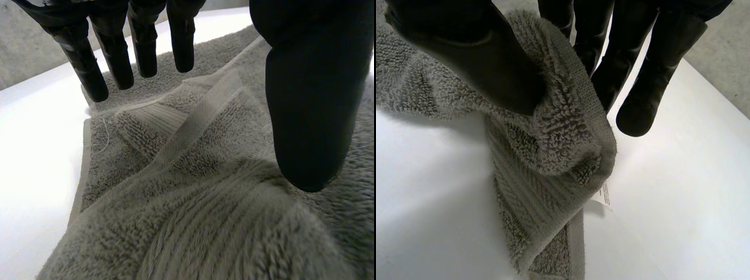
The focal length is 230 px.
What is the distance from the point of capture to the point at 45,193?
226mm

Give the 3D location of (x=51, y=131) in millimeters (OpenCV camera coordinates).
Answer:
(-189, -15, 317)

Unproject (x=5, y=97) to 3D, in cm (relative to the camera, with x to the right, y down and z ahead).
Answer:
(-38.6, -9.4, 48.3)

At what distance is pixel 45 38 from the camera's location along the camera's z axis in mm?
581

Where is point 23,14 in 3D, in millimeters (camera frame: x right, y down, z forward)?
(-387, -303, 539)

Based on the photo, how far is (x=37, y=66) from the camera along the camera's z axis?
1.919ft

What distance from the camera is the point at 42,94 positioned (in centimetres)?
43.4

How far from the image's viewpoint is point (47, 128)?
326 millimetres

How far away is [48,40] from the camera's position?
1.927 ft

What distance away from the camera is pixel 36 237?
18.8 cm

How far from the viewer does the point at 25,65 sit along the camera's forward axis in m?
0.56

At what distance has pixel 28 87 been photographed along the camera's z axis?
1.655 feet

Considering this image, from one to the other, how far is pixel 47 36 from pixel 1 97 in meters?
0.20
